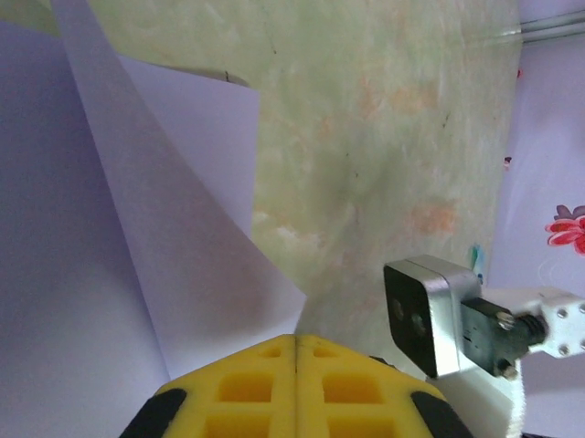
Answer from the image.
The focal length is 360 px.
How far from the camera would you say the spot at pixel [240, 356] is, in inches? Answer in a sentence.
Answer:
The camera is separated from the spot at pixel [240, 356] by 3.0 inches.
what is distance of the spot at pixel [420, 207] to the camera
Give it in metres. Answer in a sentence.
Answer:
The estimated depth of the spot at pixel [420, 207] from the camera is 0.310 metres.
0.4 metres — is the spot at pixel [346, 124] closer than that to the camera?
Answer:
yes
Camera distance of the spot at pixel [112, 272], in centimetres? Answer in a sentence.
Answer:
The range from the camera to the spot at pixel [112, 272] is 10.5 centimetres.
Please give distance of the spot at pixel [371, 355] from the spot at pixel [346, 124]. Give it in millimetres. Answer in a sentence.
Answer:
As the crow flies, the spot at pixel [371, 355] to the spot at pixel [346, 124] is 167 millimetres.
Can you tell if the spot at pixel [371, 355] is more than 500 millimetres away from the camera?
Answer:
no
